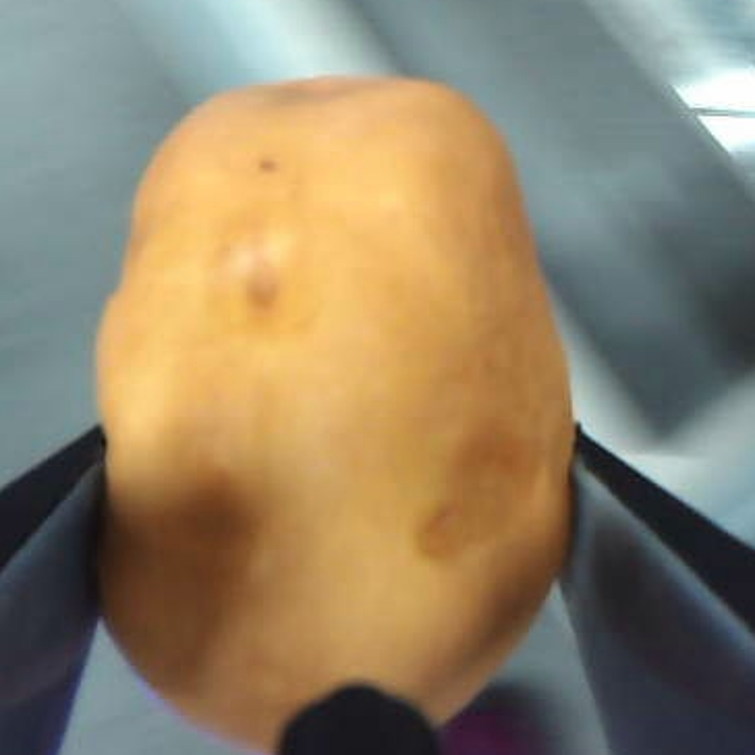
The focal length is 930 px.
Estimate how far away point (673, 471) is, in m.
0.326
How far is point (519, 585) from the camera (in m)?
0.102
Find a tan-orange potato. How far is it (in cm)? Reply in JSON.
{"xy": [332, 361], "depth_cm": 9.5}
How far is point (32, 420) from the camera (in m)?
0.342
